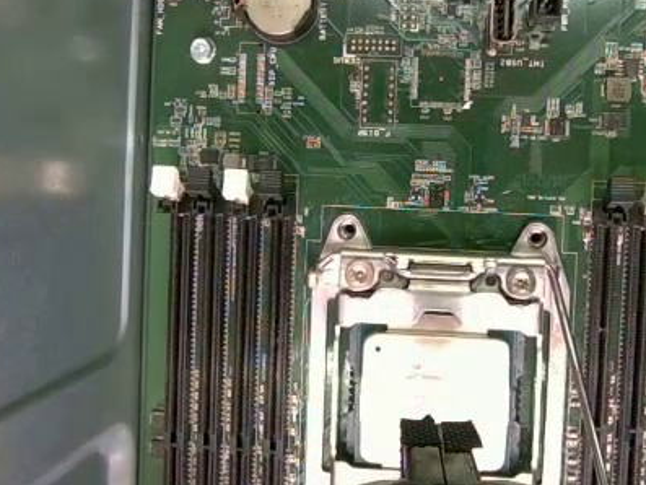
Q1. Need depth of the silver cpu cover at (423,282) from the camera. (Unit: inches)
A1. 7.2 inches

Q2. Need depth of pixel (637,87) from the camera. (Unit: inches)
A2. 6.8 inches

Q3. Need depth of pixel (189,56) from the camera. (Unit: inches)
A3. 7.8 inches

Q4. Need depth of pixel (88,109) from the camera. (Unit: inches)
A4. 6.9 inches

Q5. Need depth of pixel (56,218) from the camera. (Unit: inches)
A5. 6.5 inches

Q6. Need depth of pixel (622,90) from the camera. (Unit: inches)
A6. 6.8 inches

